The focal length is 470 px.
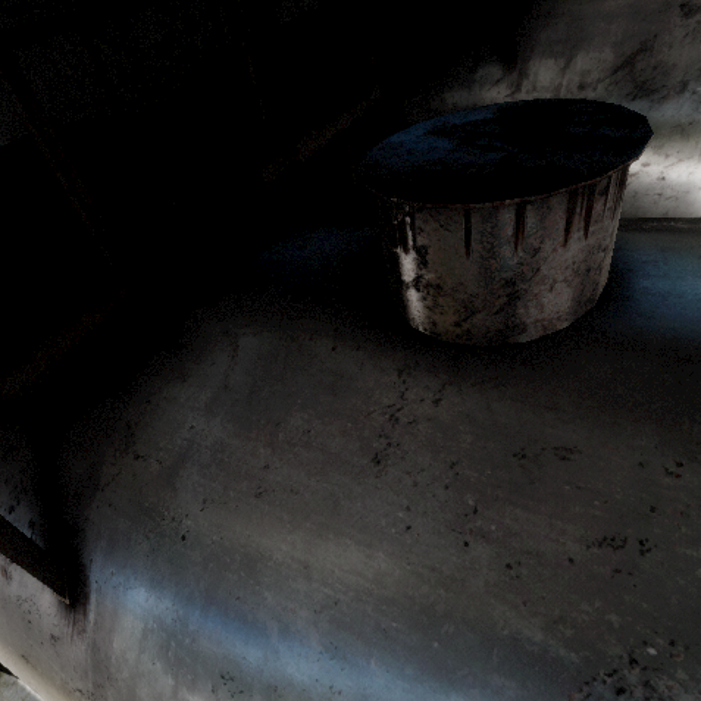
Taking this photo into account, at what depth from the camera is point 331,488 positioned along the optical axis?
4.54 ft

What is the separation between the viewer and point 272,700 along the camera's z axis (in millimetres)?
1320

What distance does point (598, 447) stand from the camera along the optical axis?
1.20 meters

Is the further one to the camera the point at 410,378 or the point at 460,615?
the point at 410,378

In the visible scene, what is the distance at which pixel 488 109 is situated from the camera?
1.67 meters

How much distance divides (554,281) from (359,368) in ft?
2.05

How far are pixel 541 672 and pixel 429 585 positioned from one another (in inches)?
11.6

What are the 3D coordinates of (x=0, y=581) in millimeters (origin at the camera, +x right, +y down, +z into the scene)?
(-1563, 1031, 1972)

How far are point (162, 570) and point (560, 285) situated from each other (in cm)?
155

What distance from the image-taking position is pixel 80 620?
1.72 m

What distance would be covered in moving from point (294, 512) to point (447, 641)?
1.75 ft

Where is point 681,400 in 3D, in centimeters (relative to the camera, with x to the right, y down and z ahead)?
(82, 13, 121)

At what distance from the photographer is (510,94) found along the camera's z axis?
267 inches

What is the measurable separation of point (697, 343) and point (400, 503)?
2.94ft

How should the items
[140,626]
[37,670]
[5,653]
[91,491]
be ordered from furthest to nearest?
[5,653], [37,670], [91,491], [140,626]

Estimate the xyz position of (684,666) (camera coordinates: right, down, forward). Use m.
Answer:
(0.68, 0.65, 0.97)

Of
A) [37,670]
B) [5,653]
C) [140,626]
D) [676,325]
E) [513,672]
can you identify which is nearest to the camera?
[513,672]

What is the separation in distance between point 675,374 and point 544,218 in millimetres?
526

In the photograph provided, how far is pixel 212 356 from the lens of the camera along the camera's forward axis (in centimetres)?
179

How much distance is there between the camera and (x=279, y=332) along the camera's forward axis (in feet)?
5.73

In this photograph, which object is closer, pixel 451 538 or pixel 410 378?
pixel 451 538

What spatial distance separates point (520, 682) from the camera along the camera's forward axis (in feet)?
3.51

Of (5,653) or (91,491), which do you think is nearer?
(91,491)
